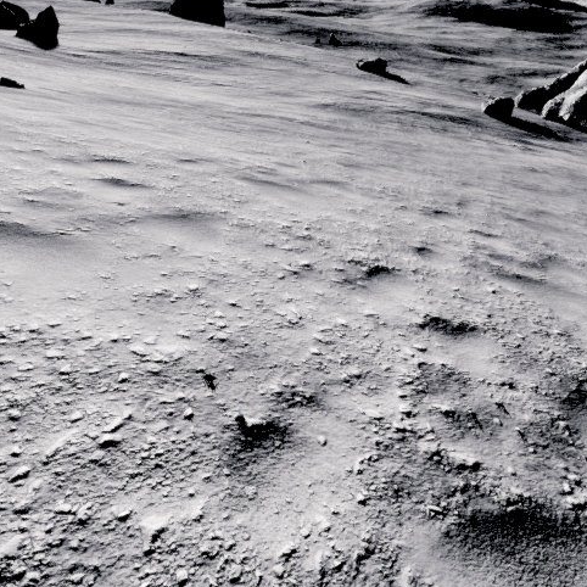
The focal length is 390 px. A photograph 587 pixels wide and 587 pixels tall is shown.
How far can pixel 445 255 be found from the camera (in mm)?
5450

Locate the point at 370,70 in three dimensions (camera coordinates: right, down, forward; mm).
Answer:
(7558, -21766, 39935)

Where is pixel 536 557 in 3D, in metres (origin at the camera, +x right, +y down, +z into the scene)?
(1.11, 1.21, 1.72)

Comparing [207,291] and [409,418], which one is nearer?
[409,418]

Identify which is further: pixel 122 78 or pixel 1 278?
pixel 122 78

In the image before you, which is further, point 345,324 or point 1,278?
point 345,324

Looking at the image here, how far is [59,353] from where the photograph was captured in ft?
6.79

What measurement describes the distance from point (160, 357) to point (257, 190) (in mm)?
4278

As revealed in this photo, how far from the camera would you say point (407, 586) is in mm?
1458

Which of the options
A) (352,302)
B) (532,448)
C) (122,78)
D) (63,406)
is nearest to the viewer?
(63,406)

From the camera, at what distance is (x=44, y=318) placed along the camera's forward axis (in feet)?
7.54

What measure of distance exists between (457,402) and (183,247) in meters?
2.69

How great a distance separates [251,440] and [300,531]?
0.49 metres

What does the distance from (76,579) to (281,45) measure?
60351 mm

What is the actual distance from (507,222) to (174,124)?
8.59 metres

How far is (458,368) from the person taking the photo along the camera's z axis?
120 inches

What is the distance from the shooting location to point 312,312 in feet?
10.7

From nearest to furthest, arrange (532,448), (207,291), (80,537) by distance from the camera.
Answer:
(80,537) → (532,448) → (207,291)

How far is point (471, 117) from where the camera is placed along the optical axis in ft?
88.2

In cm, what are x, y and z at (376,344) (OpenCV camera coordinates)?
(66, 41, 306)

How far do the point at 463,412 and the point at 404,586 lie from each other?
1373mm

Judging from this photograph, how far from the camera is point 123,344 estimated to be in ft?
7.49

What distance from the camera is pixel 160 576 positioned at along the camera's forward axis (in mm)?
1267
